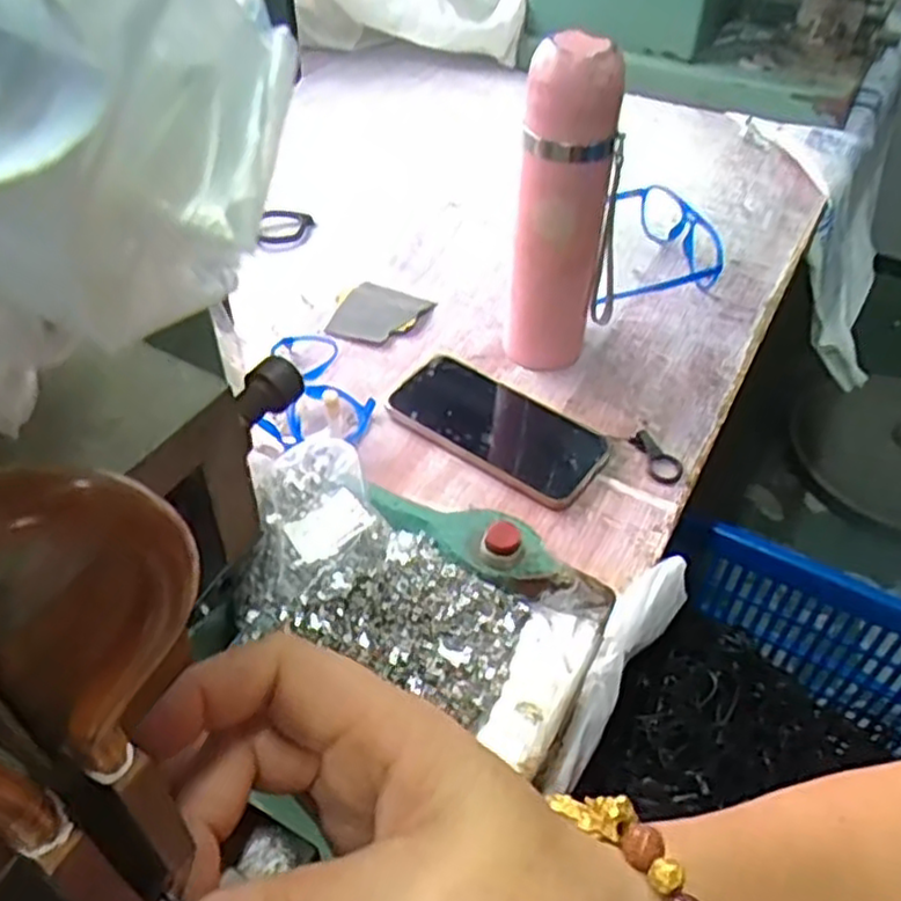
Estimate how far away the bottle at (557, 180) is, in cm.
56.3
